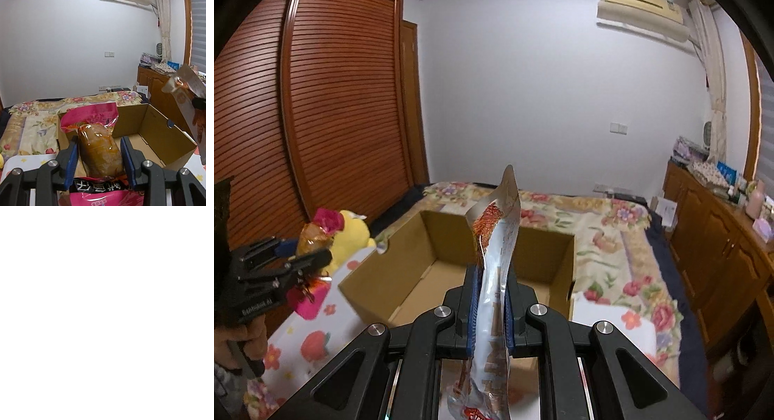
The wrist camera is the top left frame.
Can you estimate how far the open cardboard box at column 163, row 134 is from the surface at column 11, row 169, in m?
Answer:
0.482 m
Can you estimate how far the silver pouch at column 203, row 122 is from the pink-wrapped brown snack pack at column 99, row 151, in m?
Answer:
0.182 m
Can you estimate how far the surface at column 135, row 132 is from the surface at column 108, row 139, in m?
Answer:
0.381 m
Can you estimate how far the surface at column 117, row 59 is from the surface at column 60, row 104, in m?
Answer:
1.352 m
Can you estimate how far the surface at column 1, row 131 is from the surface at column 71, row 153, in m?
Answer:
0.926 m
How far is the open cardboard box at column 163, row 134 from me, looking through this camera, in m?
Answer:
0.348 m
